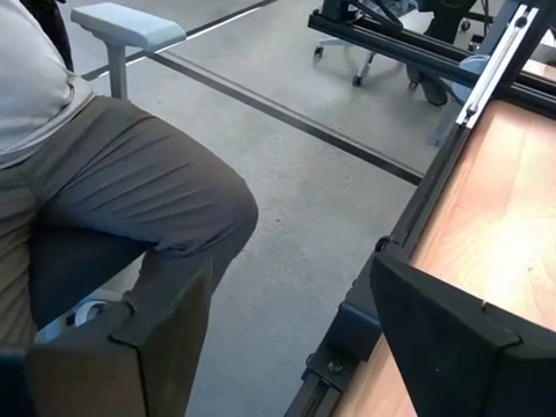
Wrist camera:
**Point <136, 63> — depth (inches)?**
Around 82.2 inches

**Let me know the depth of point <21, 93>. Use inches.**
Around 19.2 inches

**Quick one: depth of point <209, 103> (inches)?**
Around 74.9 inches

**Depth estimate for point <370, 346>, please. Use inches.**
Around 8.2 inches

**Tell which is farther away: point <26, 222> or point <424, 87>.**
Point <424, 87>

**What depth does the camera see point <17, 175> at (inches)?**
Around 20.3 inches

